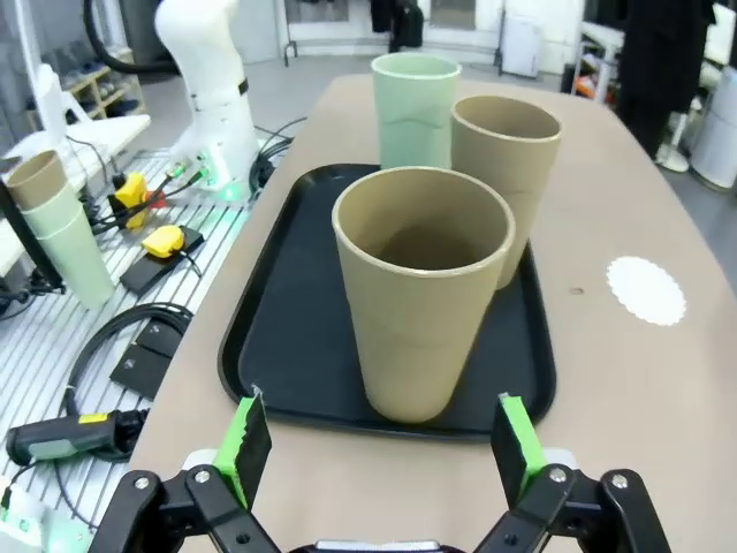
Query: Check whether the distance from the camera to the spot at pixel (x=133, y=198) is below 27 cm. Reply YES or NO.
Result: NO
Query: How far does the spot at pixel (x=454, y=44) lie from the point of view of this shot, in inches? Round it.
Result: 136 in
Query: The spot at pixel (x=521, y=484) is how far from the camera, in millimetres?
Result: 98 mm
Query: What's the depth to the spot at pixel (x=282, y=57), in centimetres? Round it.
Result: 367 cm
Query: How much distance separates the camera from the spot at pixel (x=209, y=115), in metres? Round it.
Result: 0.66 m
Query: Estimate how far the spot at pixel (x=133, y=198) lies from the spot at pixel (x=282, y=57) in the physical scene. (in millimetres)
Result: 3726 mm
